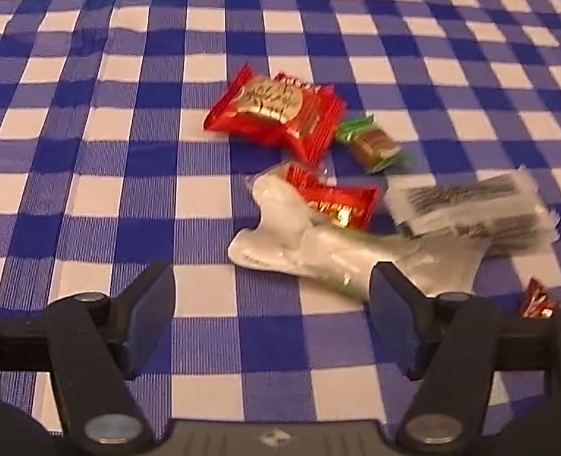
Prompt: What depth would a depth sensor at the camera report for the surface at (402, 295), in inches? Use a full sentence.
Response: From the lens, the surface at (402, 295) is about 4.3 inches away.

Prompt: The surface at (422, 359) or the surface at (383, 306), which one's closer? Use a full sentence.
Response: Of the surface at (383, 306) and the surface at (422, 359), the lower depth value goes to the surface at (422, 359).

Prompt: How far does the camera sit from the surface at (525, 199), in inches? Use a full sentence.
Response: The surface at (525, 199) sits 10.6 inches from the camera.

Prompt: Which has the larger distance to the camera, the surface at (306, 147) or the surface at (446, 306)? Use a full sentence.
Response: For the surface at (306, 147) versus the surface at (446, 306), the deeper object is the surface at (306, 147).

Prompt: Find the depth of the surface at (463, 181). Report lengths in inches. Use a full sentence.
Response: The distance between the camera and the surface at (463, 181) comes out to 11.7 inches.

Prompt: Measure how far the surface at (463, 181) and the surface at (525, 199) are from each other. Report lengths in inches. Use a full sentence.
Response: Measured in 3D, the distance from the surface at (463, 181) to the surface at (525, 199) is 1.6 inches.

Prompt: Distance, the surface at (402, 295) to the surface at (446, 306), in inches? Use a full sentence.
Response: A straight line from the surface at (402, 295) to the surface at (446, 306) would be 0.5 inches long.

